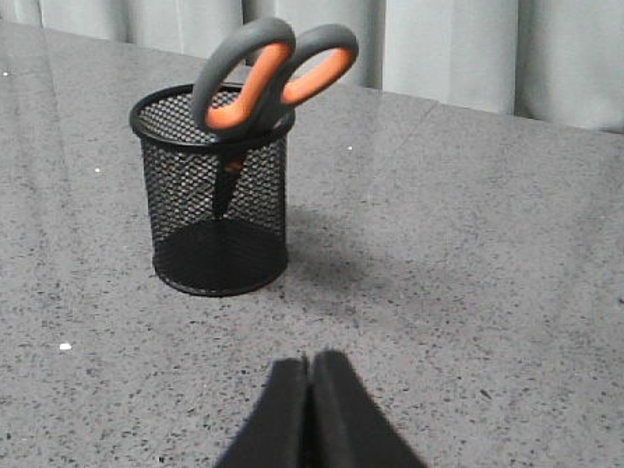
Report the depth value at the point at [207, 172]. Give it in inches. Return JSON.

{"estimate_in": 13.7}

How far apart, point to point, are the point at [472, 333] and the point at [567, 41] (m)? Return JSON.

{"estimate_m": 0.377}

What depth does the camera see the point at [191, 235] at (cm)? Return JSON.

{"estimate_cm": 37.5}

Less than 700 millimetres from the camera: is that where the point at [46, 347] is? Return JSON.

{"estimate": true}

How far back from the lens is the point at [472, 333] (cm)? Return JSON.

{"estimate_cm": 37.2}

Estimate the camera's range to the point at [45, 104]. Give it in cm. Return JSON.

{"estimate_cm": 62.5}

